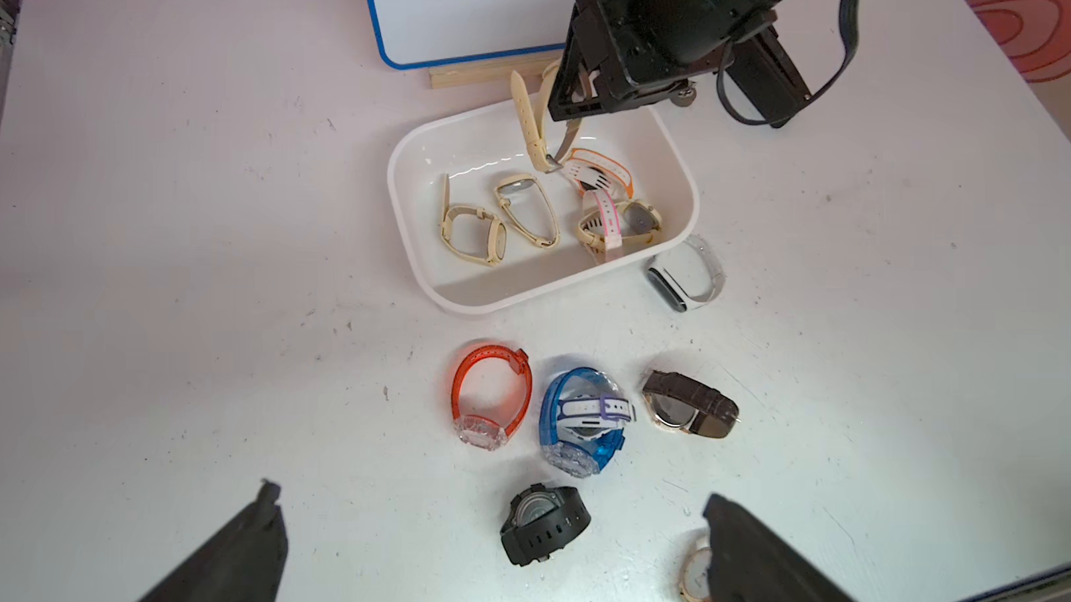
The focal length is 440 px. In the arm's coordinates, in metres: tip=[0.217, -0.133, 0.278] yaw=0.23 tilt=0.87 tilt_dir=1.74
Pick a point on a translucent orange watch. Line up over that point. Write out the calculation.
Translucent orange watch: pixel (491, 394)
Where the gripper would land: (465, 489)
Error right in the image ≈ 0.020 m
Error up in the image ≈ 0.068 m
Image right, in the arm's axes = (cos(yaw), sin(yaw)) = (cos(0.23), sin(0.23)) = (0.974, 0.228)
Image up, in the arm's axes = (-sin(yaw), cos(yaw)) = (-0.228, 0.974)
Move = error right × image right + error up × image up = 0.020 × (0.974, 0.228) + 0.068 × (-0.228, 0.974) = (0.004, 0.071) m
New position = tip + move = (0.217, -0.133) + (0.004, 0.071) = (0.221, -0.062) m
Length of the move = √(0.004² + 0.071²) = 0.071 m
Lined up before moving (within 0.02 m)? 0.071 ≥ 0.02, so no
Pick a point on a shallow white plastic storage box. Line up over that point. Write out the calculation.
Shallow white plastic storage box: pixel (408, 215)
Where the gripper would land: (465, 489)
Error right in the image ≈ -0.053 m
Error up in the image ≈ 0.203 m
Image right, in the arm's axes = (cos(yaw), sin(yaw)) = (cos(0.23), sin(0.23)) = (0.974, 0.228)
Image up, in the arm's axes = (-sin(yaw), cos(yaw)) = (-0.228, 0.974)
Move = error right × image right + error up × image up = -0.053 × (0.974, 0.228) + 0.203 × (-0.228, 0.974) = (-0.098, 0.186) m
New position = tip + move = (0.217, -0.133) + (-0.098, 0.186) = (0.119, 0.053) m
Length of the move = √((-0.098)² + 0.186²) = 0.210 m
Lined up before moving (within 0.02 m)? 0.210 ≥ 0.02, so no
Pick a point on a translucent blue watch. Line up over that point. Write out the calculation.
Translucent blue watch: pixel (580, 422)
Where the gripper would land: (465, 489)
Error right in the image ≈ 0.085 m
Error up in the image ≈ 0.044 m
Image right, in the arm's axes = (cos(yaw), sin(yaw)) = (cos(0.23), sin(0.23)) = (0.974, 0.228)
Image up, in the arm's axes = (-sin(yaw), cos(yaw)) = (-0.228, 0.974)
Move = error right × image right + error up × image up = 0.085 × (0.974, 0.228) + 0.044 × (-0.228, 0.974) = (0.073, 0.062) m
New position = tip + move = (0.217, -0.133) + (0.073, 0.062) = (0.290, -0.071) m
Length of the move = √(0.073² + 0.062²) = 0.096 m
Lined up before moving (within 0.02 m)? 0.096 ≥ 0.02, so no
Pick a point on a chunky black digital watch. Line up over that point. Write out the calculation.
Chunky black digital watch: pixel (542, 522)
Where the gripper would land: (465, 489)
Error right in the image ≈ 0.049 m
Error up in the image ≈ -0.016 m
Image right, in the arm's axes = (cos(yaw), sin(yaw)) = (cos(0.23), sin(0.23)) = (0.974, 0.228)
Image up, in the arm's axes = (-sin(yaw), cos(yaw)) = (-0.228, 0.974)
Move = error right × image right + error up × image up = 0.049 × (0.974, 0.228) + (-0.016) × (-0.228, 0.974) = (0.051, -0.004) m
New position = tip + move = (0.217, -0.133) + (0.051, -0.004) = (0.268, -0.137) m
Length of the move = √(0.051² + (-0.004)²) = 0.051 m
Lined up before moving (within 0.02 m)? 0.051 ≥ 0.02, so no
